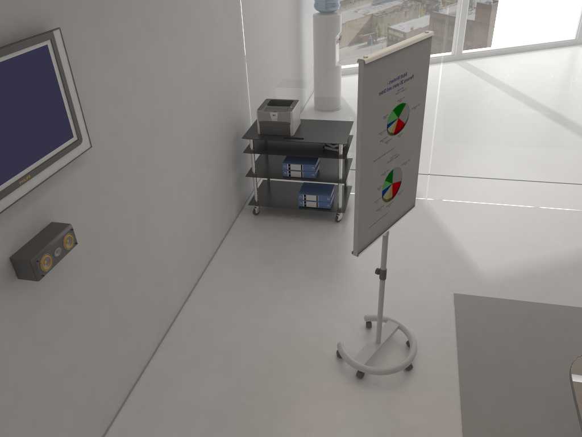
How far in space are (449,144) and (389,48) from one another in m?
2.81

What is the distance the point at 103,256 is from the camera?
2893 millimetres

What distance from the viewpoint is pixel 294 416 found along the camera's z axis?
3.11 meters

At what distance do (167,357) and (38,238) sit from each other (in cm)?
157

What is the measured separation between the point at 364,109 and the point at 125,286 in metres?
1.85

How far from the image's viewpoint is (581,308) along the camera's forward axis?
3.81 metres

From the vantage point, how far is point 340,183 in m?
4.74

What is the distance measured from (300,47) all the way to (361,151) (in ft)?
8.84

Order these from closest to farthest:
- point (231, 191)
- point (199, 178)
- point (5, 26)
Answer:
point (5, 26) → point (199, 178) → point (231, 191)

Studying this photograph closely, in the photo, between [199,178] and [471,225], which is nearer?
[199,178]

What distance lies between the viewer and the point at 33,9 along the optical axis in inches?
86.9

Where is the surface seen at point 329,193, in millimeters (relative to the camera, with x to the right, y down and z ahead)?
(380, -241, 4917)

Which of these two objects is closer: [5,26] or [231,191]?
[5,26]

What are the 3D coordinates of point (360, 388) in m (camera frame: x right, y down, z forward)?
(0.45, 1.10, 3.27)

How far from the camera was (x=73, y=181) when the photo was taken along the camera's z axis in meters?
2.57

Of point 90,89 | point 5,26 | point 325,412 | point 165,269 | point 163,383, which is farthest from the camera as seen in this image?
point 165,269

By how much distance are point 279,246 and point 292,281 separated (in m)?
0.53

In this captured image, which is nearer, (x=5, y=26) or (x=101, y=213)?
(x=5, y=26)

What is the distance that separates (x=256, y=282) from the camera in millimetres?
4245

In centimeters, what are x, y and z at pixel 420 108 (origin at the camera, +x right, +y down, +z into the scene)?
(72, -61, 281)

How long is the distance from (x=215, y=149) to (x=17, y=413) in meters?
2.66

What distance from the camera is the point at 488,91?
4610 millimetres

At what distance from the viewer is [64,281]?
101 inches
